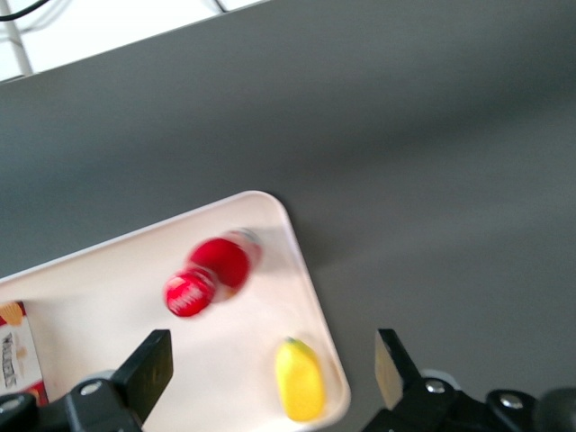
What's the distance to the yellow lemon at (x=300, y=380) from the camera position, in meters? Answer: I'd estimate 0.340 meters.
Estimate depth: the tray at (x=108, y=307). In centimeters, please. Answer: Estimated at 37.7 centimeters.
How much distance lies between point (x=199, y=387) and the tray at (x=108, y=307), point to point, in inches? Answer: It's about 5.2 inches.
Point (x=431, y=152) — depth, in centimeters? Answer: About 37.6 centimeters.
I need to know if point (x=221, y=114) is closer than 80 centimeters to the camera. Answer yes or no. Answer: Yes.
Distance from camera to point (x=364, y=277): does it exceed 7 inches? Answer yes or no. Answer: Yes.
